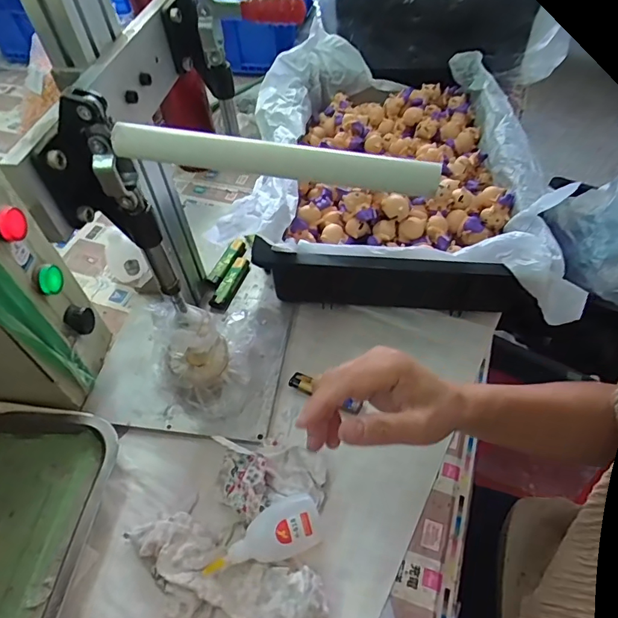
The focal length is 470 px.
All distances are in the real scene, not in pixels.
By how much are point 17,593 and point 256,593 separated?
0.662 feet

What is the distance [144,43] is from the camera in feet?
1.26

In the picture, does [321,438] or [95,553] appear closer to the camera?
[321,438]

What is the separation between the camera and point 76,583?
1.309ft

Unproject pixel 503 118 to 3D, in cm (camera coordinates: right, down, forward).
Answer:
(25.4, -24.8, 61.0)

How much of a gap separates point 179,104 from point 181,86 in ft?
0.10

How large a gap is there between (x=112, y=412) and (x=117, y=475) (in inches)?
2.68

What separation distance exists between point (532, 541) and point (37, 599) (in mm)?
443

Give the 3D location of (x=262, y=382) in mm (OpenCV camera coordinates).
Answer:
(-50, 79, 509)

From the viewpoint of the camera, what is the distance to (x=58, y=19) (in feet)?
1.04

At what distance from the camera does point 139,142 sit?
281 mm

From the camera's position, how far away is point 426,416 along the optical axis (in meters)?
0.32

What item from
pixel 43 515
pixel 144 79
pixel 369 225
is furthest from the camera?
pixel 369 225

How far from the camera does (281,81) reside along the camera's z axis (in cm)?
69.9

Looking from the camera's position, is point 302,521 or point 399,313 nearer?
point 302,521

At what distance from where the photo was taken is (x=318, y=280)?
52.2cm

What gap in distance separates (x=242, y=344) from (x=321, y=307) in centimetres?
10.9

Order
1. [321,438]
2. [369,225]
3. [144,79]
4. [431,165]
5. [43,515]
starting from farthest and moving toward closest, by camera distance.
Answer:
1. [369,225]
2. [43,515]
3. [144,79]
4. [321,438]
5. [431,165]

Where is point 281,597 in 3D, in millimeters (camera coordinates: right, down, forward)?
(-22, 231, 375)

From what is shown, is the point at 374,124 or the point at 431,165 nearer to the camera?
the point at 431,165

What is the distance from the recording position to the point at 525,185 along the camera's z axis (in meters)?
0.55

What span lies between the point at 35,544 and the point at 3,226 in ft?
0.91

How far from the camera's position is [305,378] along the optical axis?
504mm
